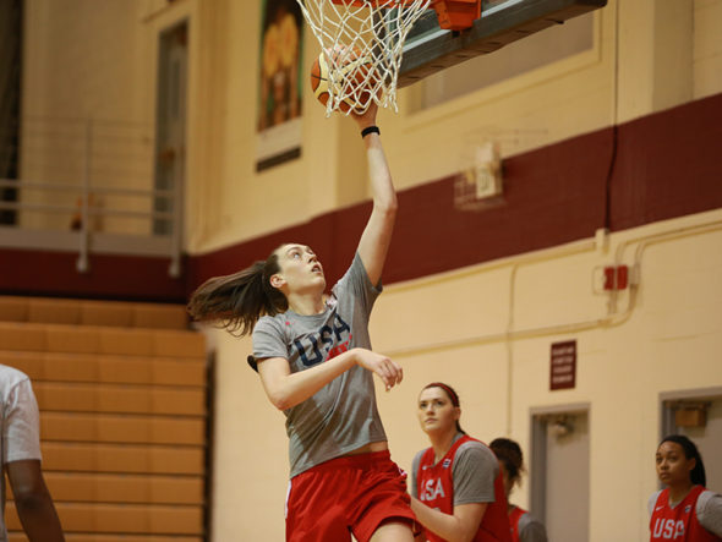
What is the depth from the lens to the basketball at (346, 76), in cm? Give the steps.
Edge pixels: (342, 46), (342, 111)
Physical size across the view ≈ 24.6 cm
Apparent size = 111 − 46 = 65 px
Focal length ≈ 2170 px
Depth = focal length × physical size ÷ apparent size = 2170 × 24.6 ÷ 65 = 821.3 cm
